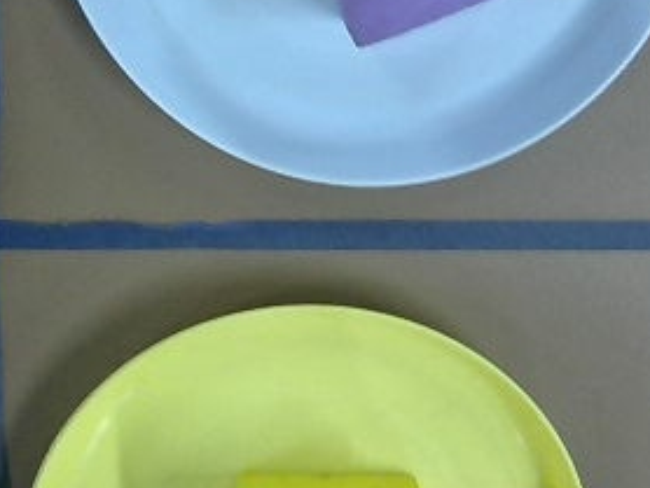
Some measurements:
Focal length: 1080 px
the yellow plate at pixel 132,456 camera distance	37.6 centimeters
d(the yellow plate at pixel 132,456, point 424,131)	14.9 centimeters
direct distance point 436,423–point 429,101	11.2 centimeters
depth to point 480,234	36.1 centimeters
point 295,370 depth value	37.0 centimeters
camera range to point 436,423	37.8 centimeters
